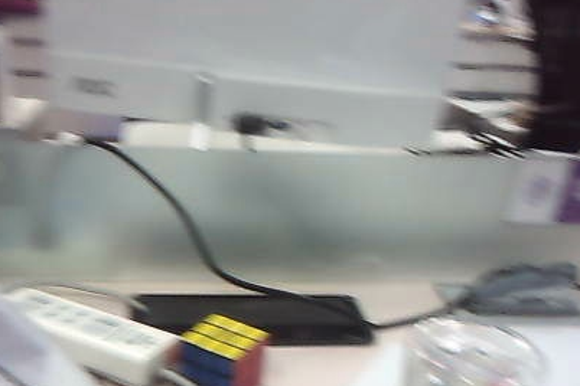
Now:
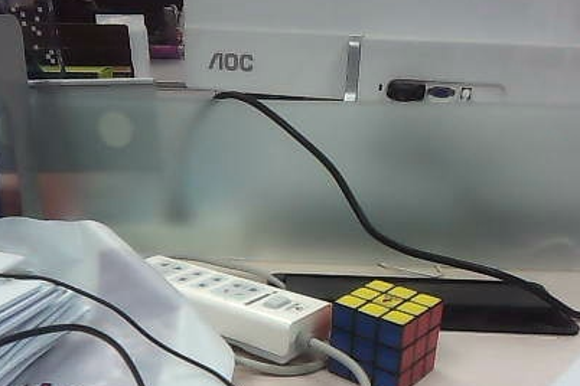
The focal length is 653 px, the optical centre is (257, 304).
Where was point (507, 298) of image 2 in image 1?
[323, 317]
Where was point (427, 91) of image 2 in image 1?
[268, 124]
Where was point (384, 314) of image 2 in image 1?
[219, 349]
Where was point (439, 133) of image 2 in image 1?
[271, 172]
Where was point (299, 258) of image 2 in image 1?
[158, 276]
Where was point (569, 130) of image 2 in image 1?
[375, 170]
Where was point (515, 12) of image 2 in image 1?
[337, 57]
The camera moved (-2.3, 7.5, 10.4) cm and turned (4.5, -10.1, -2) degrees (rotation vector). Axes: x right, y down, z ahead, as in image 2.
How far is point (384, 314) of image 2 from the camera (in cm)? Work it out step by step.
In image 1: (219, 349)
Lens distortion: small
Without the rotation = (219, 349) rotated by (-4.5, 10.1, 2) degrees = (332, 402)
Disparity in y = 402 - 314 = 88 px
Pixels from centre = 402 - 304 = 98 px
Depth = (focal length × move down - pixels from centre × move ahead) / disparity = (653 × 7.5 - 98 × 10.4) / 88 = (4897.5 - 1019.2) / 88 = 3878.3 / 88 = 44.1 cm
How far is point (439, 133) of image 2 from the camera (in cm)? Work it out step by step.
In image 1: (271, 172)
Lens distortion: small
Without the rotation = (271, 172) rotated by (-4.5, 10.1, 2) degrees = (391, 225)
Disparity in y = 225 - 133 = 92 px
Pixels from centre = 225 - 304 = -79 px
Depth = (focal length × move down - pixels from centre × move ahead) / disparity = (653 × 7.5 - (-79) × 10.4) / 92 = (4897.5 - (-821.6)) / 92 = 5719.1 / 92 = 62.2 cm
